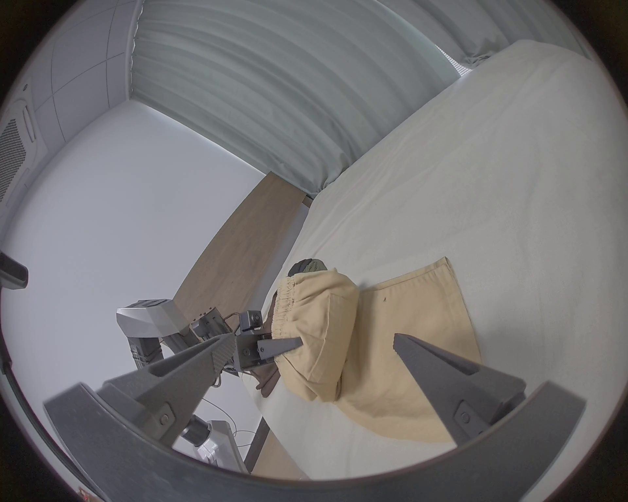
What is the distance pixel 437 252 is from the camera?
0.264 meters

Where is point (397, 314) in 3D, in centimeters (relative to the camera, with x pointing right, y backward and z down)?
(15.0, -27.5, 11.2)

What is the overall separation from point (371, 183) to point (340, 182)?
0.468 meters

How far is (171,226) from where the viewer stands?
90.2cm

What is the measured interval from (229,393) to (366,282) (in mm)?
1079

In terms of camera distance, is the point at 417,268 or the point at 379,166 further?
the point at 379,166

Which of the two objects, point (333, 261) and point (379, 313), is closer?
point (379, 313)

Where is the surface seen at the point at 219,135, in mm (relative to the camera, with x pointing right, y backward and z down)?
(-799, -1159, -996)

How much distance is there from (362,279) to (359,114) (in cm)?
105.6

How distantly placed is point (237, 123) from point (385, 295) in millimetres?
1540

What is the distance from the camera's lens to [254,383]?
549mm

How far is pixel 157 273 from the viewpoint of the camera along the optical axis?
0.776m

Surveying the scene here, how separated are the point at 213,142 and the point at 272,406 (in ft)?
6.154

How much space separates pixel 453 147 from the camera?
335mm

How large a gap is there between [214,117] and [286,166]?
0.779 m

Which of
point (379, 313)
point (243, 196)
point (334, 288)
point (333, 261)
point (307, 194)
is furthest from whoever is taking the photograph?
point (307, 194)

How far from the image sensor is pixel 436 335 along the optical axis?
0.643 feet

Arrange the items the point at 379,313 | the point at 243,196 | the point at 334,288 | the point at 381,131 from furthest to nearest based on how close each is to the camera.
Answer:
the point at 243,196
the point at 381,131
the point at 379,313
the point at 334,288

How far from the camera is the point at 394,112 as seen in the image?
0.784 metres

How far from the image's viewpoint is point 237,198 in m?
1.211

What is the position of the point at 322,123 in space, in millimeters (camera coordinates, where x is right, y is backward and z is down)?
(65, -981, -872)

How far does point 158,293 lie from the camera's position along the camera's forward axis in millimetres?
744

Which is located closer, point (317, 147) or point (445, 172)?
point (445, 172)
